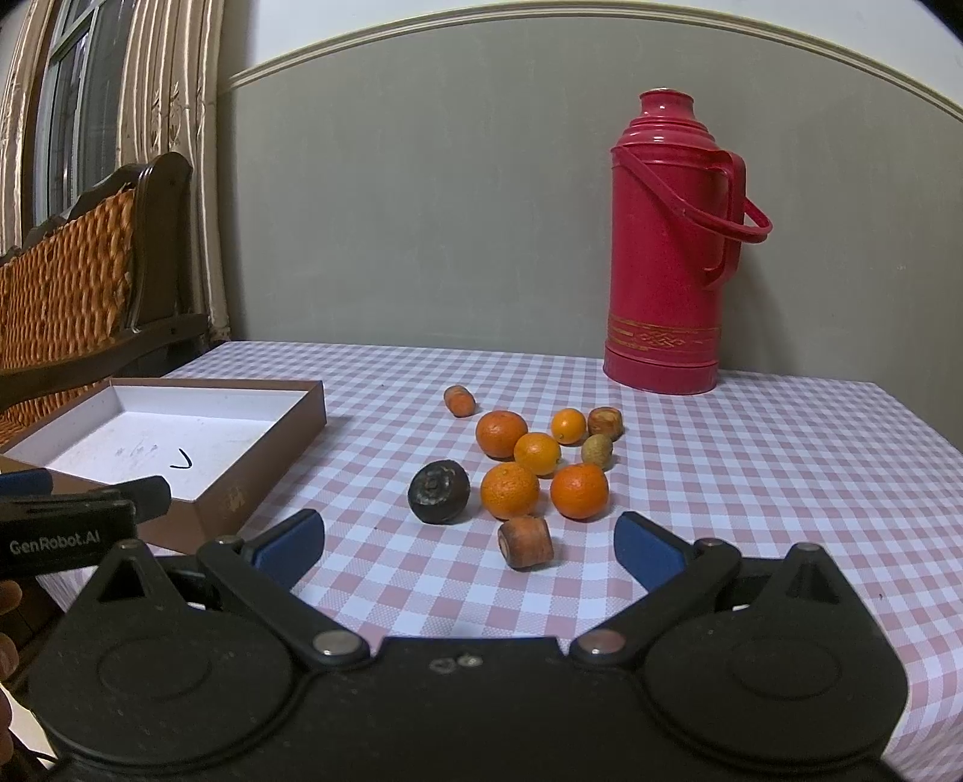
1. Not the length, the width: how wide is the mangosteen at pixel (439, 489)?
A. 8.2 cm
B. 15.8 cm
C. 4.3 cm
C. 4.3 cm
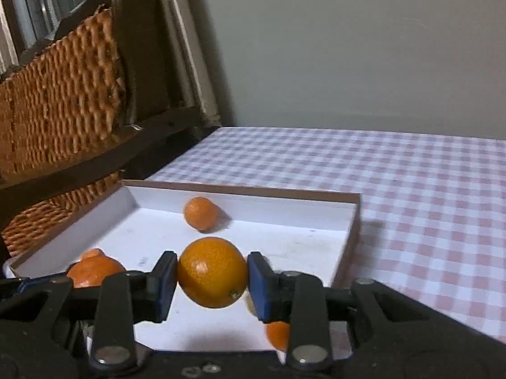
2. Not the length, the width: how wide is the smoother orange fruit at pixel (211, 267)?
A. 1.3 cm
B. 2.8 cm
B. 2.8 cm
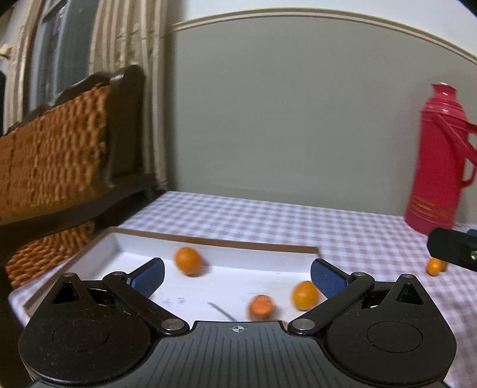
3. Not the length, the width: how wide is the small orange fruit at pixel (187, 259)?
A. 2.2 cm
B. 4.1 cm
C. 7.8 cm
B. 4.1 cm
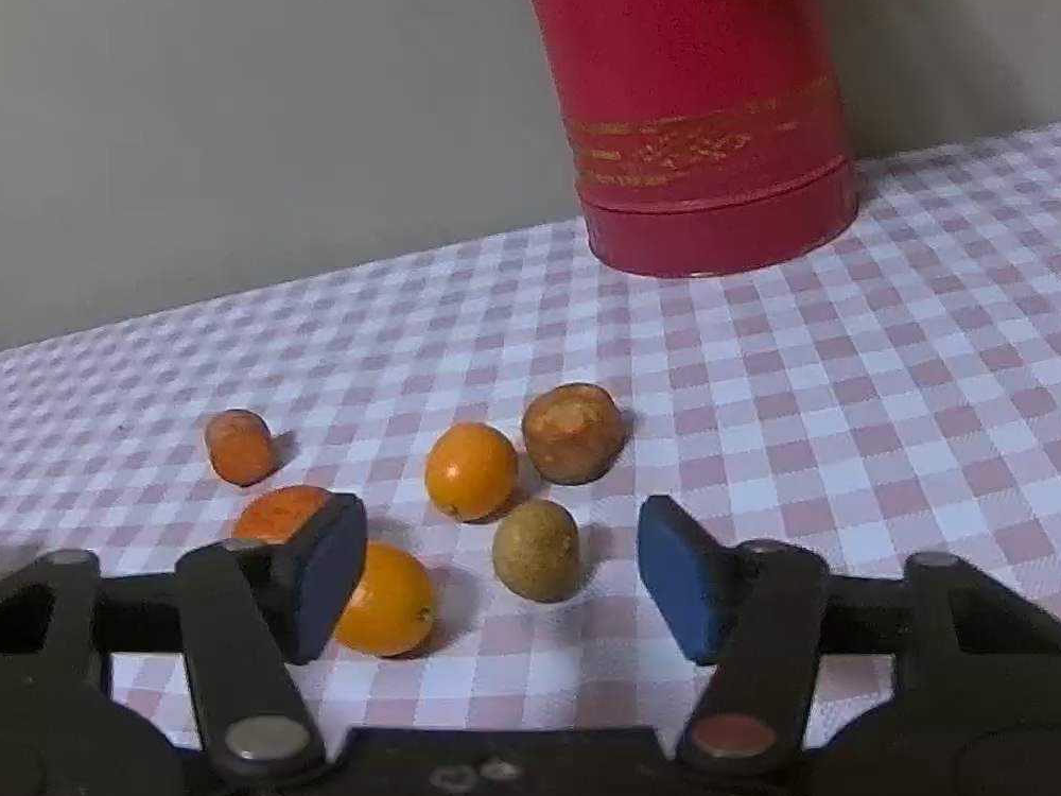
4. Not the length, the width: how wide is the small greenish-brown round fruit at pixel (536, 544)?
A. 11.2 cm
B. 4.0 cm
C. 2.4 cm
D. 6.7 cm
C. 2.4 cm
